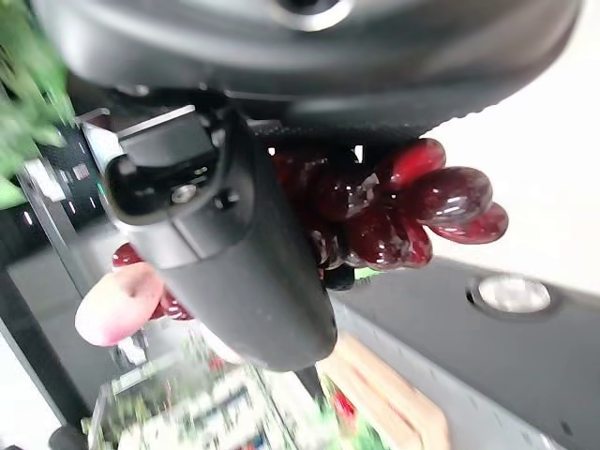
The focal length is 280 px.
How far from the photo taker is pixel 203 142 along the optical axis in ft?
0.171

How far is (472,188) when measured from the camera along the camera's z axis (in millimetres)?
82

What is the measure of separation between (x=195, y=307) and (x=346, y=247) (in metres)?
0.053

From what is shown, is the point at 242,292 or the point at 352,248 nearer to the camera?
the point at 242,292

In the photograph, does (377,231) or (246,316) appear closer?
(246,316)

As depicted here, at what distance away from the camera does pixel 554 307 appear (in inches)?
18.63

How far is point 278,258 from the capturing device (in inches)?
2.49

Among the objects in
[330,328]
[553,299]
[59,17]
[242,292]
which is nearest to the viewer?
[59,17]

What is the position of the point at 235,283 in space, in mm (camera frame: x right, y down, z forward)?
(-14, 11, 60)

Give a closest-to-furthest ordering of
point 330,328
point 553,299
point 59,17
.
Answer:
point 59,17
point 330,328
point 553,299

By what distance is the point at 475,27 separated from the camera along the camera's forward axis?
4.1cm

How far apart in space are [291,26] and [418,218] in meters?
0.069

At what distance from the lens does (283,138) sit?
3.24 inches

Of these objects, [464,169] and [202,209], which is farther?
[464,169]

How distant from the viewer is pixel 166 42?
40 millimetres

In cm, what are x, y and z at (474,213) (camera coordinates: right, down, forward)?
(5.3, -0.6, 8.5)

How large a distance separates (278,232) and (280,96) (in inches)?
1.08

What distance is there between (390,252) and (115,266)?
0.338ft

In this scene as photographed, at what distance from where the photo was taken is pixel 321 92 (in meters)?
0.049

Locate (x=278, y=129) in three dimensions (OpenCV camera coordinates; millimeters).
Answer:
(-5, -26, 71)

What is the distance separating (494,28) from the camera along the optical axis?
0.042 meters

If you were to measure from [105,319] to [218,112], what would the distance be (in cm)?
9.2

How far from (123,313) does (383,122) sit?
0.108 m
